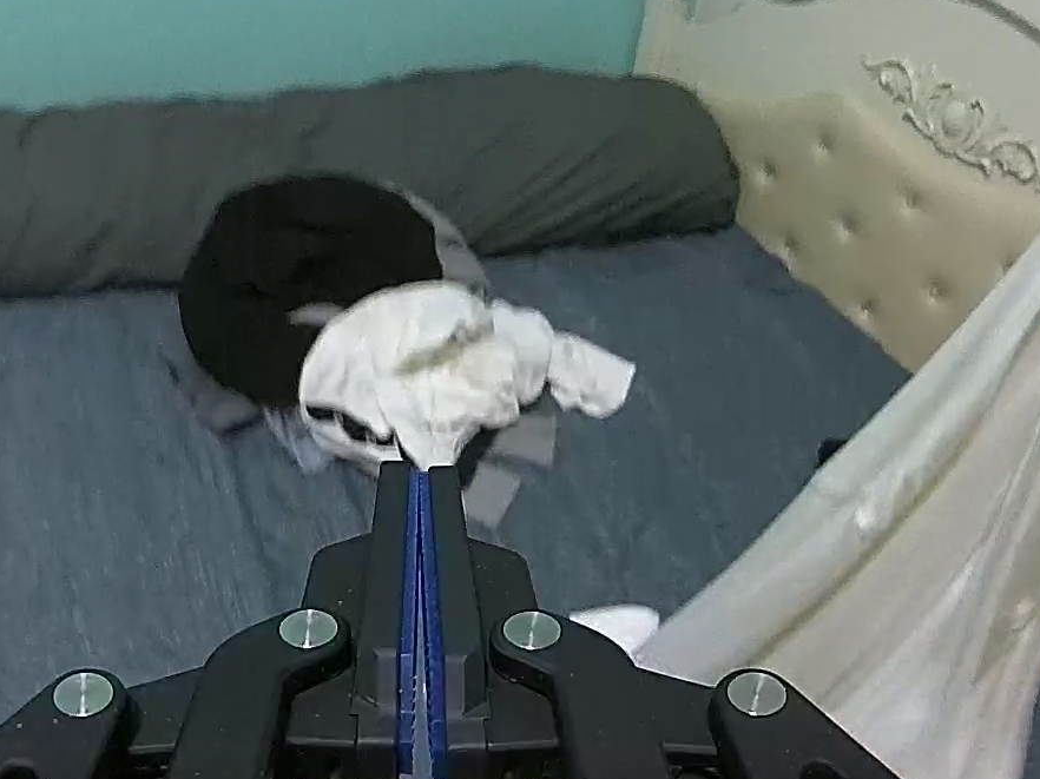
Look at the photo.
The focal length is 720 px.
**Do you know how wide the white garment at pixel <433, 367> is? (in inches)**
The real-world width of the white garment at pixel <433, 367> is close to 7.1 in.

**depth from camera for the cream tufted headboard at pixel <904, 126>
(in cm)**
The z-distance from the camera to the cream tufted headboard at pixel <904, 126> is 85.7 cm.

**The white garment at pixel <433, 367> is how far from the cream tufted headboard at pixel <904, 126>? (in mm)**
A string stretched from the cream tufted headboard at pixel <904, 126> to the white garment at pixel <433, 367> would measure 766 mm.

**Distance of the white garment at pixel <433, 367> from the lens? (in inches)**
Measured from the camera, the white garment at pixel <433, 367> is 31.5 in away.

